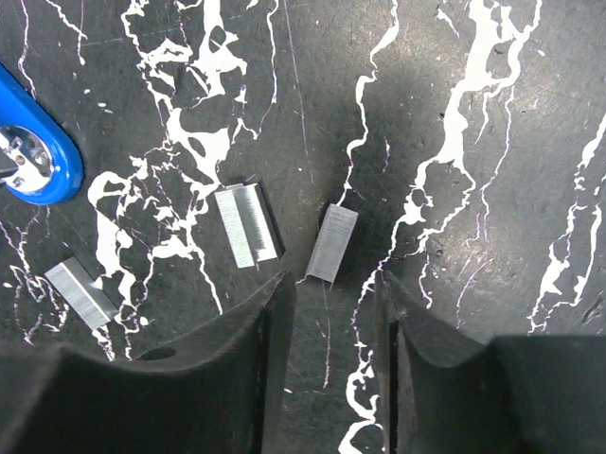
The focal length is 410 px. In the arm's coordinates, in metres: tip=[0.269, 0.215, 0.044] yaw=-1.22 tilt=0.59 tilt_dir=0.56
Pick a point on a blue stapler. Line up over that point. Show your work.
Blue stapler: pixel (9, 142)
Spot straight below the gripper: (344, 250)
Offset right in the picture ≈ -0.137 m
Offset up in the picture ≈ 0.047 m
Picture right, in the arm's axes = (cos(yaw), sin(yaw)) = (cos(-1.22), sin(-1.22)) = (0.344, -0.939)
Picture up, in the arm's axes = (-sin(yaw), cos(yaw)) = (0.939, 0.344)
Move = offset right × picture right + offset up × picture up = -0.137 × (0.344, -0.939) + 0.047 × (0.939, 0.344) = (-0.003, 0.145) m
Target = tip + move = (0.269, 0.215) + (-0.003, 0.145) = (0.266, 0.360) m
Length of the move = √((-0.003)² + 0.145²) = 0.145 m
Lined up already (within 0.02 m)? 0.145 ≥ 0.02, so no
